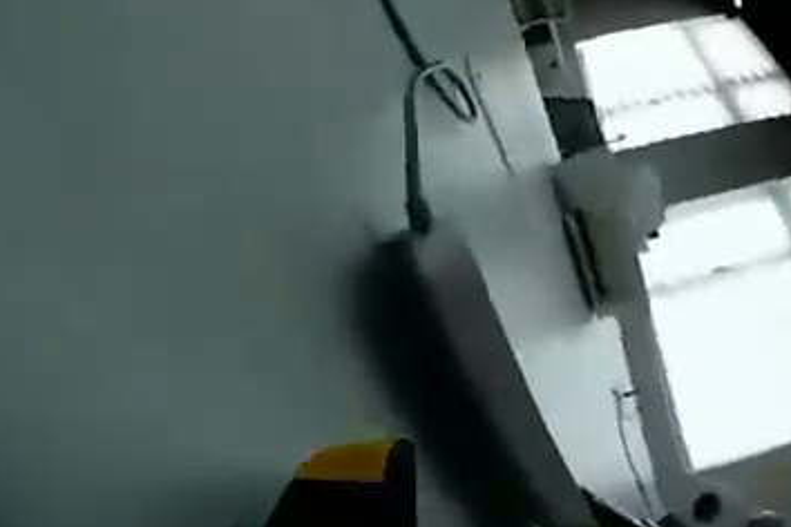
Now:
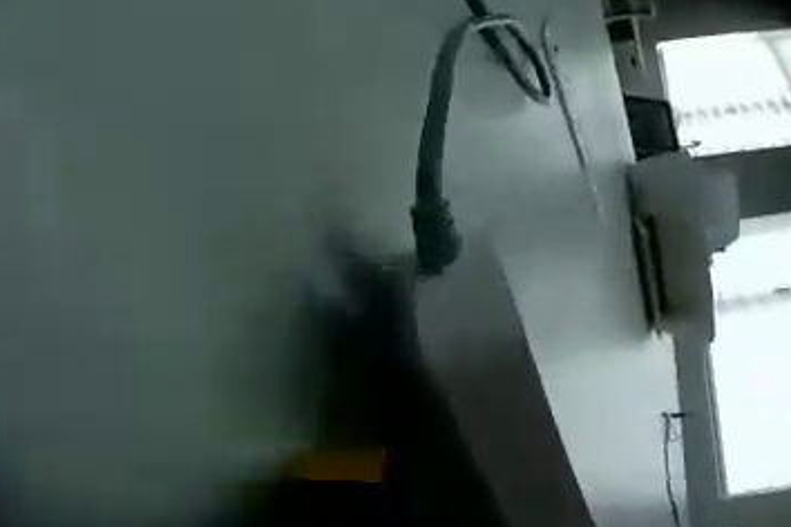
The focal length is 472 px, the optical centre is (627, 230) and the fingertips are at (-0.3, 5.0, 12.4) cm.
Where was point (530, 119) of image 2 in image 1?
[462, 137]
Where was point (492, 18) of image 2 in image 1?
[431, 66]
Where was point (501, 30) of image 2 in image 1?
[437, 73]
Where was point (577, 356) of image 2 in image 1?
[530, 345]
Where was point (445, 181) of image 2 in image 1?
[422, 181]
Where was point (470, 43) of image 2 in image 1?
[419, 89]
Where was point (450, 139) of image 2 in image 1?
[421, 149]
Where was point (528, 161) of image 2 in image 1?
[463, 174]
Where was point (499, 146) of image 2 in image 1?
[439, 163]
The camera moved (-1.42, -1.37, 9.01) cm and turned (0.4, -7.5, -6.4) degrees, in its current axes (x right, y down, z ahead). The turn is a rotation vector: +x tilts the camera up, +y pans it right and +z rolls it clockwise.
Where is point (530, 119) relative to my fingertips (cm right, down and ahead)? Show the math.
In image 1: (462, 137)
Lens distortion: too large to triangulate
Depth: about 31.6 cm
Right of the camera: about -6.7 cm
Down from the camera: about -7.7 cm
From the fingertips = (right, down, depth) - fingertips = (-6.7, -7.7, 31.6) - (-0.3, 5.0, 12.4) = (-6.4, -12.7, 19.2) cm
Would closing now pinch that exact spot? no
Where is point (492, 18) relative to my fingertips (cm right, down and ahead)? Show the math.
In image 1: (431, 66)
Lens distortion: too large to triangulate
Depth: about 23.5 cm
Right of the camera: about -7.5 cm
Down from the camera: about -11.7 cm
From the fingertips = (right, down, depth) - fingertips = (-7.5, -11.7, 23.5) - (-0.3, 5.0, 12.4) = (-7.2, -16.7, 11.1) cm
Would closing now pinch that exact spot? no
